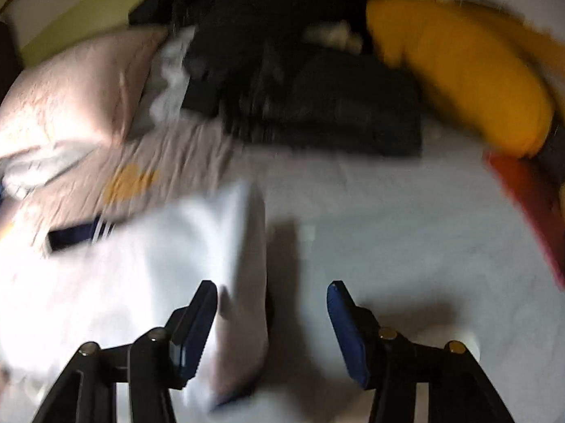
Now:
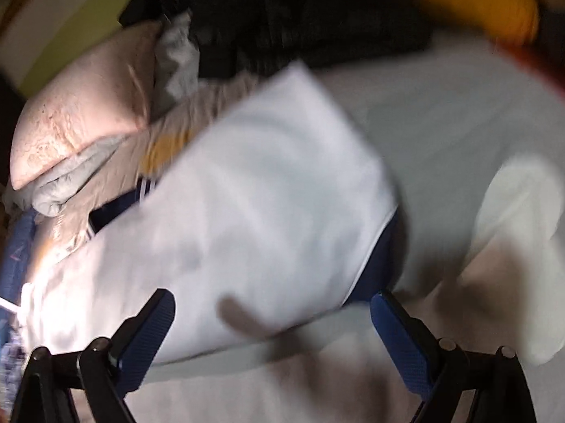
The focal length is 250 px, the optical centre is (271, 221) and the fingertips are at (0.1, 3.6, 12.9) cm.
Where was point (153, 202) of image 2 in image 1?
[99, 255]
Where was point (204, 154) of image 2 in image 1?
[141, 238]
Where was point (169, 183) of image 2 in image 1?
[113, 247]
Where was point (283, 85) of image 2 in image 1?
[224, 198]
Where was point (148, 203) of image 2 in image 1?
[95, 256]
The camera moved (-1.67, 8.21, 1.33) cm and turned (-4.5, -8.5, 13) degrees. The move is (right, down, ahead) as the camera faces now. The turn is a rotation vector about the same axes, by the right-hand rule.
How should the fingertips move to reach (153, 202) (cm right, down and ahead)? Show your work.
In image 1: (99, 255)
Lens distortion: too large to triangulate
Depth by eye ~ 24.5 cm
Right of the camera ~ -12.6 cm
Down from the camera ~ -2.0 cm
From the fingertips = (right, down, depth) - fingertips = (-12.6, -2.0, 24.5) - (0.1, 3.6, 12.9) = (-12.7, -5.6, 11.6) cm
Would closing now pinch that exact spot? no
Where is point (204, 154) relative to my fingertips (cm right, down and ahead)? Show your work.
In image 1: (141, 238)
Lens distortion: too large to triangulate
Depth by eye ~ 19.1 cm
Right of the camera ~ -5.4 cm
Down from the camera ~ -5.4 cm
From the fingertips = (right, down, depth) - fingertips = (-5.4, -5.4, 19.1) - (0.1, 3.6, 12.9) = (-5.5, -9.0, 6.2) cm
Would closing now pinch that exact spot? no
